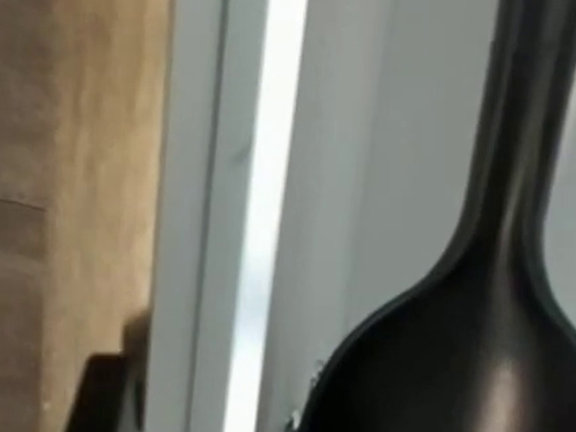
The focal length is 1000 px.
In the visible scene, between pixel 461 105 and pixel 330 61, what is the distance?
6.2 cm

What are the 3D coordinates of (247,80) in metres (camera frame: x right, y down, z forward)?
(-0.007, -0.022, 0.163)

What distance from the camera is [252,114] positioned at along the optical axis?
0.540ft

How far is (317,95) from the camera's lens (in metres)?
0.178

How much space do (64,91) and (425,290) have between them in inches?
3.34

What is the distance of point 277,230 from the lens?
0.556 ft

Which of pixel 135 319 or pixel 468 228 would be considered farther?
pixel 468 228

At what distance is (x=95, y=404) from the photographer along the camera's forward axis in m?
0.134

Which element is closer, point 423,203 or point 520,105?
point 520,105

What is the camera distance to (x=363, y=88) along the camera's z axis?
0.223m

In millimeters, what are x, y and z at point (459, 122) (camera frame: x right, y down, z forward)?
(39, -21, 237)

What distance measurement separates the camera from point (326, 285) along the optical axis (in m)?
0.223

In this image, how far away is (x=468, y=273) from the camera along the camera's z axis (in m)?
0.193

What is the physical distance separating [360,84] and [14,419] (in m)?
1.095

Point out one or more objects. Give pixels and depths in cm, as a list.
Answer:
- spoon [491,378]: 18.7 cm

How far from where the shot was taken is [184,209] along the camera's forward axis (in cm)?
16.0

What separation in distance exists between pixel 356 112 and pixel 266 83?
61mm

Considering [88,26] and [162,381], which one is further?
[162,381]
